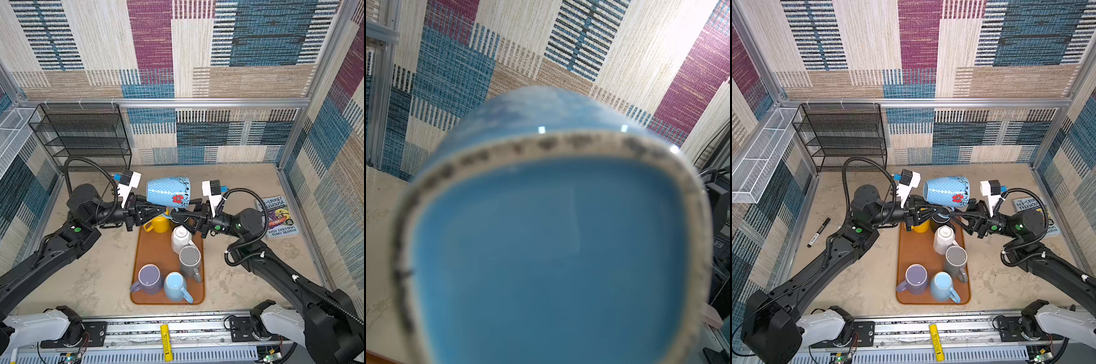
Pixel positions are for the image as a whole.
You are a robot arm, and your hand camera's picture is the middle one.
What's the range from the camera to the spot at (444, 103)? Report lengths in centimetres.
I'd say 66.3 centimetres.

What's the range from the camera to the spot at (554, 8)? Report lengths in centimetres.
I'd say 54.2 centimetres.

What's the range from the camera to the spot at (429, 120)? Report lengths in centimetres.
I'd say 68.8 centimetres.

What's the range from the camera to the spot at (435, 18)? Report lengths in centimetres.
I'd say 58.4 centimetres.

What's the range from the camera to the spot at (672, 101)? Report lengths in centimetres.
I'd say 59.7 centimetres.

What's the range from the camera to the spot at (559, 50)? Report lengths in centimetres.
I'd say 57.6 centimetres.

